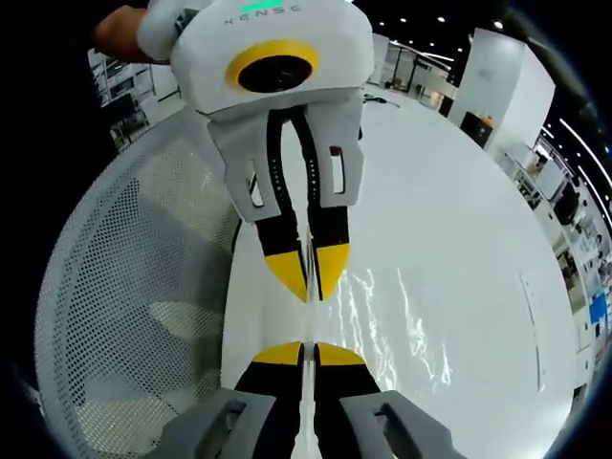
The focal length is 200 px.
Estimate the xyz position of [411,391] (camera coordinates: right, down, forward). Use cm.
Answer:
(11.6, 16.1, 15.9)

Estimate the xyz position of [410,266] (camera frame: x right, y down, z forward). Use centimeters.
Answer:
(14.3, 2.8, 25.2)

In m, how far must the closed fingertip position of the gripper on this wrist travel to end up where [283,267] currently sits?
0.05

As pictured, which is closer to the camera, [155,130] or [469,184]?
[155,130]

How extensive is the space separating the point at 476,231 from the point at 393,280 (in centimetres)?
27.3

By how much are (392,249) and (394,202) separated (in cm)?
10.4

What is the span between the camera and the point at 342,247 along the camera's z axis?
129 mm

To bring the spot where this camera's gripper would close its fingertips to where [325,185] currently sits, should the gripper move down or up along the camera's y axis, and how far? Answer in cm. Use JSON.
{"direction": "up", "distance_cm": 8.9}

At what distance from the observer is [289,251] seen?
0.425ft

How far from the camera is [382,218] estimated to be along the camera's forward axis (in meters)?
0.30

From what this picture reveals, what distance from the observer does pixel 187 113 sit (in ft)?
0.67

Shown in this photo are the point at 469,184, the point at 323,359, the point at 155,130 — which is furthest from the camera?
the point at 469,184

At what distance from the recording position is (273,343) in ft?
0.60

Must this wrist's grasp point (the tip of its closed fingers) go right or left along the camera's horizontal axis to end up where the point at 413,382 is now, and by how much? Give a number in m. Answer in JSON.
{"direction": "right", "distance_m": 0.108}

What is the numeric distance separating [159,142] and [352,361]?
0.940 ft

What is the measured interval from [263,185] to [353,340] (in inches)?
6.82

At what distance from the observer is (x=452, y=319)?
20.9 centimetres

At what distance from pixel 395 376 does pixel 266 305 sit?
0.16 m

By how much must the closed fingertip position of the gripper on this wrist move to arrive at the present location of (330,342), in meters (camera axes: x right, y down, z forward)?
(0.013, 0.043, 0.062)

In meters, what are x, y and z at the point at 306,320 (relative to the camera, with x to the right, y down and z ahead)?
(0.000, 0.078, 0.201)

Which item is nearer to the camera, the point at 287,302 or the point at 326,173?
the point at 326,173

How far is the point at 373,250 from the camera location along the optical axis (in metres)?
0.26

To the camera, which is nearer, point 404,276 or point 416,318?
point 416,318

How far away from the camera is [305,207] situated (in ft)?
0.95

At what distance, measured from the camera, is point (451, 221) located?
31.9cm

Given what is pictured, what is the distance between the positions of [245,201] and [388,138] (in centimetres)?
55.0

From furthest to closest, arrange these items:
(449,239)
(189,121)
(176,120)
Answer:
1. (449,239)
2. (189,121)
3. (176,120)
